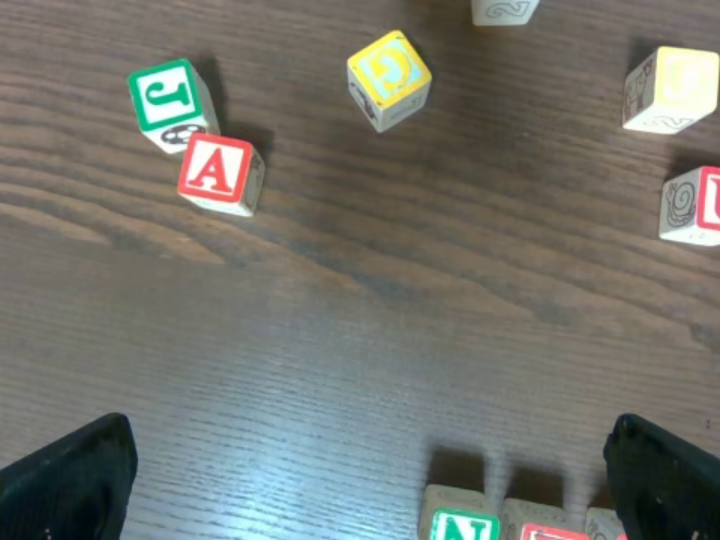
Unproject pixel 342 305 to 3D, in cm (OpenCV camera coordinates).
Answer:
(-0.9, 1.8, 24.8)

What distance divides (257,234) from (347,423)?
0.348ft

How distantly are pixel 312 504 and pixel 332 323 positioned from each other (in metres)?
0.090

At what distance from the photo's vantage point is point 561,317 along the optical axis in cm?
24.6

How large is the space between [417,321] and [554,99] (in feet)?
0.454

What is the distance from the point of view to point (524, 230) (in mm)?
250

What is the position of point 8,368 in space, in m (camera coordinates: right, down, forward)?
(-0.179, 0.050, 0.247)

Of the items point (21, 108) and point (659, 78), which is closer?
point (659, 78)

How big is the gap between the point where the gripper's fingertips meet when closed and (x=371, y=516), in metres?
0.168

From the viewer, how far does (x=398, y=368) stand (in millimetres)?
245

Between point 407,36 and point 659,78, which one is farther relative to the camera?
point 407,36

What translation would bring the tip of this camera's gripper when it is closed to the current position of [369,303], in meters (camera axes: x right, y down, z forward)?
(0.005, -0.017, 0.153)

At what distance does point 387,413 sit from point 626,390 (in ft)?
0.397

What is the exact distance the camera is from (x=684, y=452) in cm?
7.3

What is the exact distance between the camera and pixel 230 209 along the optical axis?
237 millimetres

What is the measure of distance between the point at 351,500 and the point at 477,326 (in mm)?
107

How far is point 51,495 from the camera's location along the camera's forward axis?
74mm

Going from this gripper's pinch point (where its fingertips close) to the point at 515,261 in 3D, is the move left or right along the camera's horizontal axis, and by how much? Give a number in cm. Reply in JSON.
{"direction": "right", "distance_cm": 7.9}

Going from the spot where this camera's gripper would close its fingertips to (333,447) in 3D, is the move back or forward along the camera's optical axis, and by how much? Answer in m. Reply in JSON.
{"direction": "forward", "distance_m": 0.147}

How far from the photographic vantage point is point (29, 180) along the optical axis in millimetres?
256

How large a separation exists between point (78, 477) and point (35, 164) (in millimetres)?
234

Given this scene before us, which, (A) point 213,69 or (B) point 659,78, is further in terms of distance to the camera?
(A) point 213,69

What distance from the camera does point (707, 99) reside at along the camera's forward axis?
0.733ft

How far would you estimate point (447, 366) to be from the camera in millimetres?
245

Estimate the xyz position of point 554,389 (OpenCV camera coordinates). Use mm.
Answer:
(98, 60, 243)
